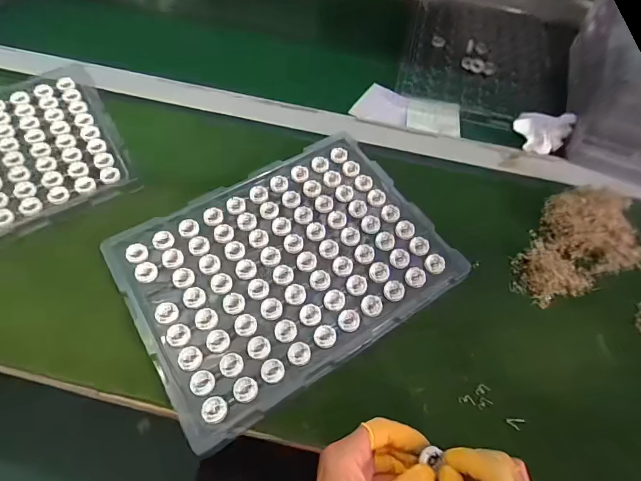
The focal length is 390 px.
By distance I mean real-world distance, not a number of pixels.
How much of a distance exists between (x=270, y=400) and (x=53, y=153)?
42.1cm

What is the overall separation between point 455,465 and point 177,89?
59.2 cm

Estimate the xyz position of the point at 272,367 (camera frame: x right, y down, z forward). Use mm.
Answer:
(-48, 127, 387)

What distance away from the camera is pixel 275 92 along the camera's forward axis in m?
0.68

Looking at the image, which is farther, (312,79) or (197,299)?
(312,79)

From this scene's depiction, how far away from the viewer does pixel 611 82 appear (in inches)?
19.04

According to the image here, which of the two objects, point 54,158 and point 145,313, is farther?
point 54,158

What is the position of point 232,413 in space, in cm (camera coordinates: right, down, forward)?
(-8.9, 17.5, 39.1)

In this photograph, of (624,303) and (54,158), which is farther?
(54,158)

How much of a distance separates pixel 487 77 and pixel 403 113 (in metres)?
0.19

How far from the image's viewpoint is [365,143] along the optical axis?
1.739 feet

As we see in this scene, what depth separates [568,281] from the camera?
453 mm

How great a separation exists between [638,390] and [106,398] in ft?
1.85

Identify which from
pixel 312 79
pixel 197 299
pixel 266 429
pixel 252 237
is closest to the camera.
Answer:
pixel 266 429

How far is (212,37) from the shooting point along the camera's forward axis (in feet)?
2.21

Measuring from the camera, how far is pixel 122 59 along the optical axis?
2.214 ft

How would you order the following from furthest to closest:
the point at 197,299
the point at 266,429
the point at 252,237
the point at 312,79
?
the point at 312,79, the point at 252,237, the point at 197,299, the point at 266,429

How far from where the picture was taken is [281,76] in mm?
672

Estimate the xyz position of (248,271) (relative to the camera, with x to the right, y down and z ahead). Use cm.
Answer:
(-8.2, 3.5, 43.9)

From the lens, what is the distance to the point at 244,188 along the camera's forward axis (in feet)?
1.61

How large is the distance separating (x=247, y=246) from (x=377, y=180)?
0.19 metres

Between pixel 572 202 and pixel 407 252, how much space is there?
223 millimetres

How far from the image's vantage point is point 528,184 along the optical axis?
47.5cm
